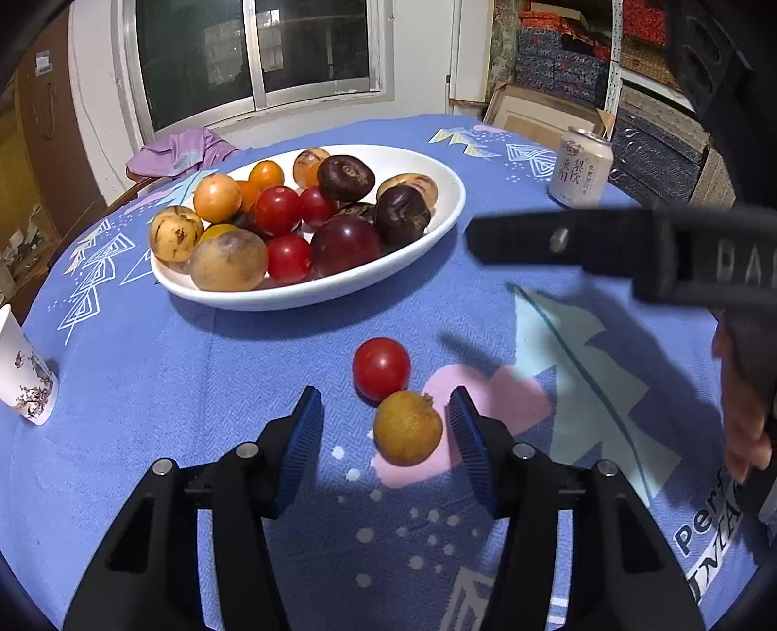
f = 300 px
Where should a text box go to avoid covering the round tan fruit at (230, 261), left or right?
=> Right.
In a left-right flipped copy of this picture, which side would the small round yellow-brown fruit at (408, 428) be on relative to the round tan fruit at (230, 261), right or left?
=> Left.
